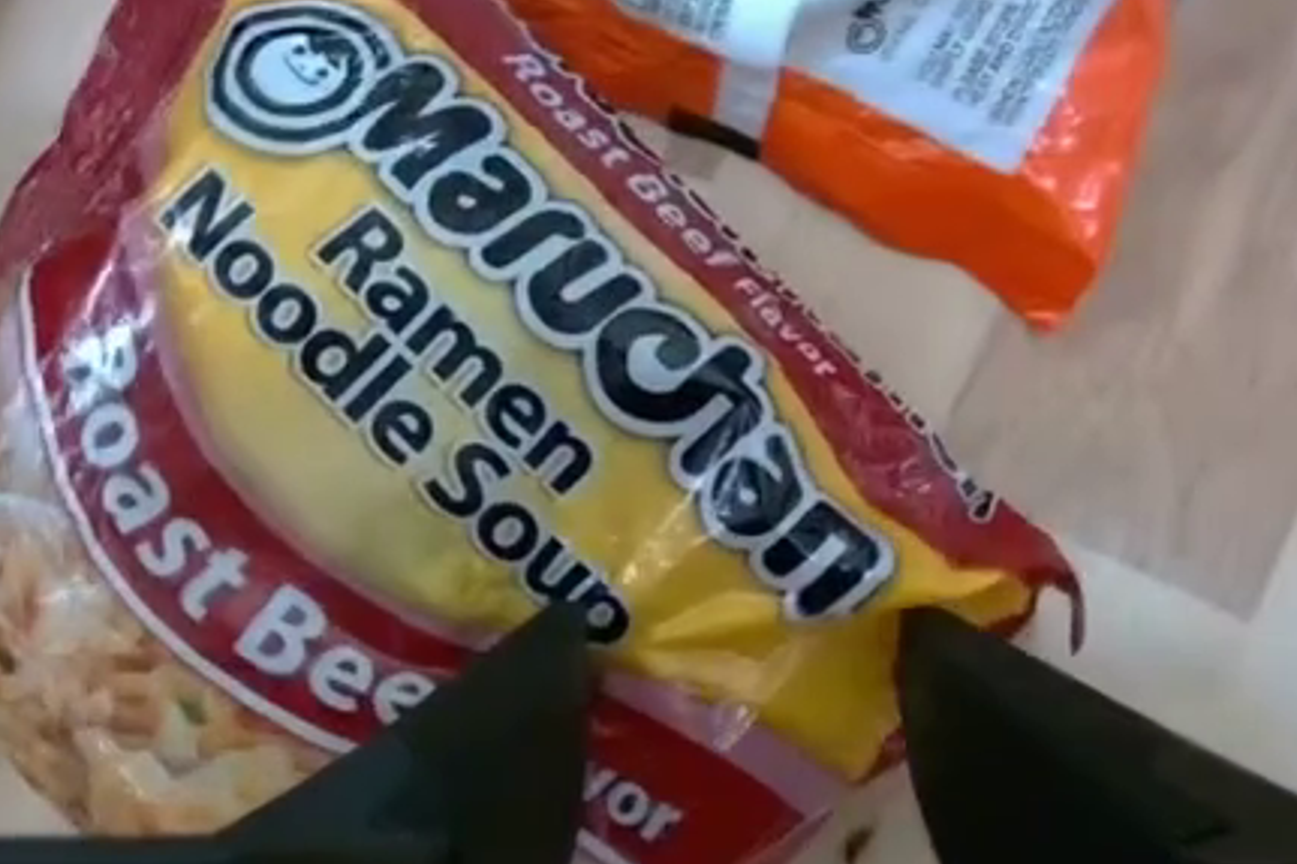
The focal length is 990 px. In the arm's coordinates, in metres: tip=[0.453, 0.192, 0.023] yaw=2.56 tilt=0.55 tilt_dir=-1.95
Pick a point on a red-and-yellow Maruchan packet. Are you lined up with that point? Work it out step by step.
Red-and-yellow Maruchan packet: at (495, 447)
Spot straight below the gripper: (749, 652)
Offset right in the image ≈ -0.023 m
Offset up in the image ≈ 0.018 m
Image right, in the arm's axes = (cos(yaw), sin(yaw)) = (cos(2.56), sin(2.56)) = (-0.836, 0.549)
Image up, in the arm's axes = (-sin(yaw), cos(yaw)) = (-0.549, -0.836)
Move = offset right × image right + offset up × image up = -0.023 × (-0.836, 0.549) + 0.018 × (-0.549, -0.836) = (0.009, -0.028) m
Target = tip + move = (0.453, 0.192) + (0.009, -0.028) = (0.462, 0.164) m
Distance to move = √(0.009² + (-0.028)²) = 0.029 m
Lined up (within 0.02 m)? 0.029 ≥ 0.02, so no
